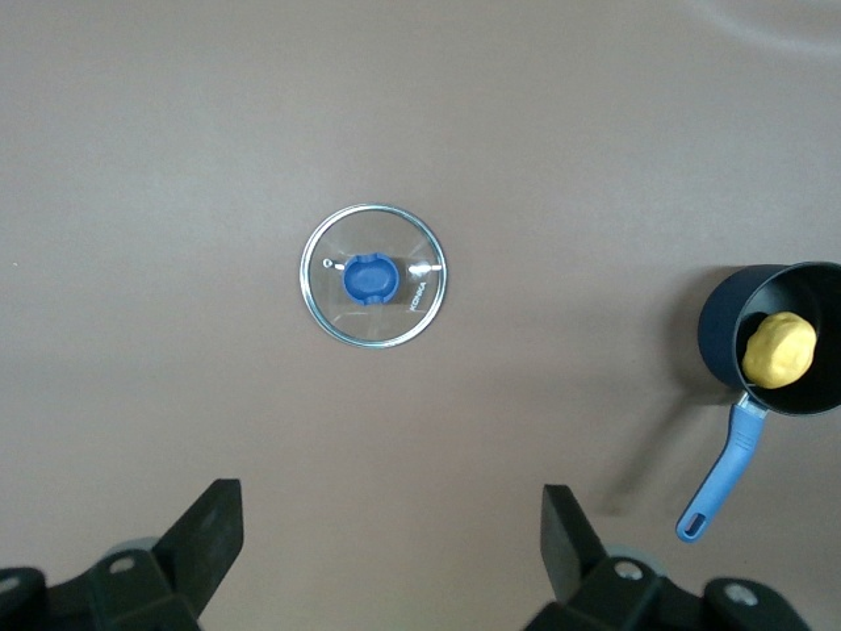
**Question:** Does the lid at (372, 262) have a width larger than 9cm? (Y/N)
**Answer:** Y

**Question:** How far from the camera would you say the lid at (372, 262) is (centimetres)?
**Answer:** 56.0cm

